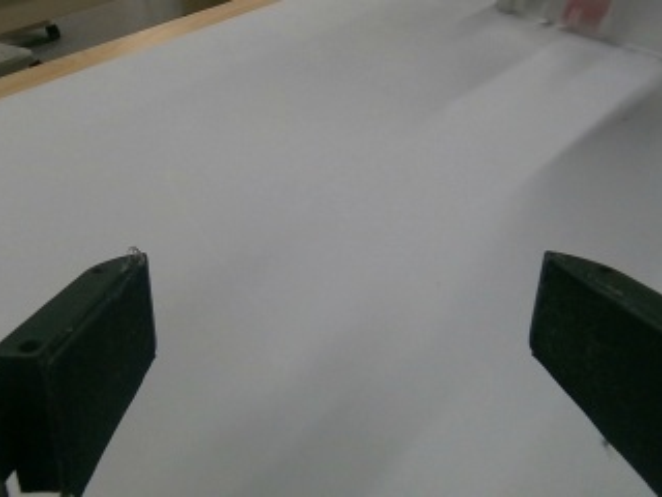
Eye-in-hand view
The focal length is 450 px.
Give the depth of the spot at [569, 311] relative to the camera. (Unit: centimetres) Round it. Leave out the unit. 9
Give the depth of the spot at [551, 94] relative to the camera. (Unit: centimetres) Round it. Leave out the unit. 33
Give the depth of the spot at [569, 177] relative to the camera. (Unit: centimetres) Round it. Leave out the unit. 27
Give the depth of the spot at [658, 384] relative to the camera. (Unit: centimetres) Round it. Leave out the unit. 7
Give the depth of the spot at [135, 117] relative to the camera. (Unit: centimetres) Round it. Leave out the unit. 31
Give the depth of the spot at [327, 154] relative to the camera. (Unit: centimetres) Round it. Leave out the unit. 28
